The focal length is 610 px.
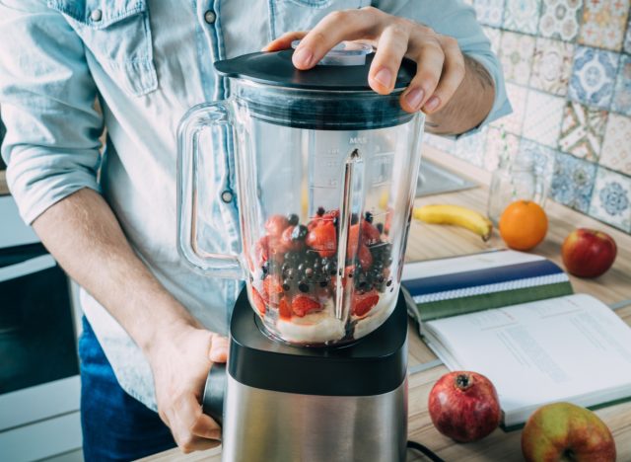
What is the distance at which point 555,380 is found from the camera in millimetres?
794

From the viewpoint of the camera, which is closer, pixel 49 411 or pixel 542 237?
pixel 542 237

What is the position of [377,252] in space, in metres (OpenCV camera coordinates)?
(0.06, 0.02, 0.56)

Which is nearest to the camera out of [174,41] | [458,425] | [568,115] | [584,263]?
[458,425]

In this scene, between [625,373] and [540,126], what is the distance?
80 centimetres

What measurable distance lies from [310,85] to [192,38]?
461 mm

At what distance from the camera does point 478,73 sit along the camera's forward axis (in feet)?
2.98

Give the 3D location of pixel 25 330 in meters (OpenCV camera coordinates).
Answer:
(-0.74, 0.25, 1.54)

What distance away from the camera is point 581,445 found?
637 mm

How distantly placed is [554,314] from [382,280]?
50 cm

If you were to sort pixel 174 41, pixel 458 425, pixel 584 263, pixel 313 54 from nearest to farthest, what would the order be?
pixel 313 54 → pixel 458 425 → pixel 174 41 → pixel 584 263

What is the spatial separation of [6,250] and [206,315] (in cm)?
77

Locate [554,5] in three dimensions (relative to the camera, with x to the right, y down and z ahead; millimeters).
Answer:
(541, -509, 1377)

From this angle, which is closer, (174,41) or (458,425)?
(458,425)

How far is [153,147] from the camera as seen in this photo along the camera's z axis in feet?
2.89

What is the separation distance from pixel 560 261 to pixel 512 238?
0.10 metres

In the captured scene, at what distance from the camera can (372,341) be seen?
1.79 ft

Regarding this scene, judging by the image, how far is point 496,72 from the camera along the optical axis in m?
0.94

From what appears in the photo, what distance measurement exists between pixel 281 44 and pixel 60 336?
1.27 m

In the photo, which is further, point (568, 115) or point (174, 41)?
point (568, 115)

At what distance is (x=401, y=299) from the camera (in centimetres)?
61

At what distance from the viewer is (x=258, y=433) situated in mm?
546

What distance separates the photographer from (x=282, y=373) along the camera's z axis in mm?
520
